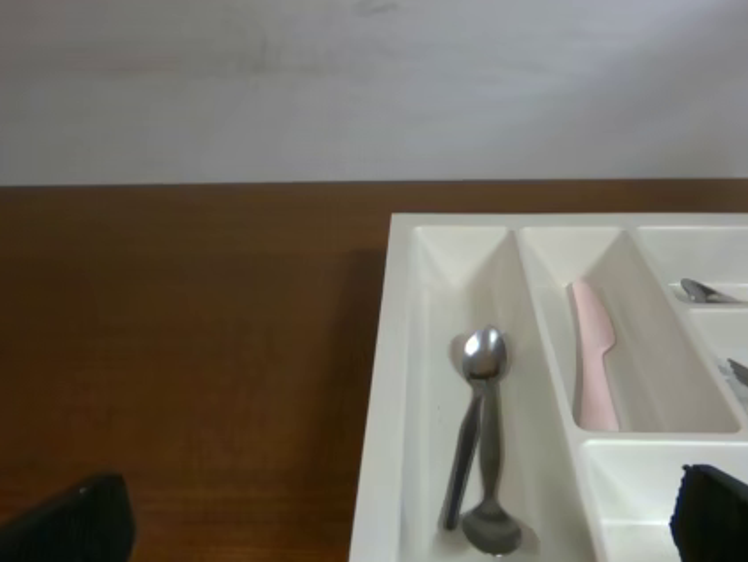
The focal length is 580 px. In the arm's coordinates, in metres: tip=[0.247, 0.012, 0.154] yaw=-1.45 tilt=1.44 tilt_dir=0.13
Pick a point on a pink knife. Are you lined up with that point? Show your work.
Pink knife: pixel (596, 417)
Going straight down, the gripper lands: below the image
Gap right in the image ≈ 0.103 m
Gap up in the image ≈ 0.168 m
Image right, in the arm's axes = (cos(yaw), sin(yaw)) = (cos(-1.45), sin(-1.45)) = (0.121, -0.993)
Image up, in the arm's axes = (-sin(yaw), cos(yaw)) = (0.993, 0.121)
Move = gap right × image right + gap up × image up = 0.103 × (0.121, -0.993) + 0.168 × (0.993, 0.121) = (0.179, -0.082) m
Target = tip + move = (0.247, 0.012) + (0.179, -0.082) = (0.426, -0.070) m
Length of the move = √(0.179² + (-0.082)²) = 0.197 m
Lined up (within 0.02 m)? 0.197 ≥ 0.02, so no
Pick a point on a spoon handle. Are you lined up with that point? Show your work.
Spoon handle: pixel (470, 424)
Going straight down, the gripper lands: below the image
Gap right in the image ≈ 0.034 m
Gap up in the image ≈ 0.170 m
Image right, in the arm's axes = (cos(yaw), sin(yaw)) = (cos(-1.45), sin(-1.45)) = (0.121, -0.993)
Image up, in the arm's axes = (-sin(yaw), cos(yaw)) = (0.993, 0.121)
Move = gap right × image right + gap up × image up = 0.034 × (0.121, -0.993) + 0.170 × (0.993, 0.121) = (0.173, -0.013) m
Target = tip + move = (0.247, 0.012) + (0.173, -0.013) = (0.420, -0.001) m
Length of the move = √(0.173² + (-0.013)²) = 0.173 m
Lined up (within 0.02 m)? 0.173 ≥ 0.02, so no
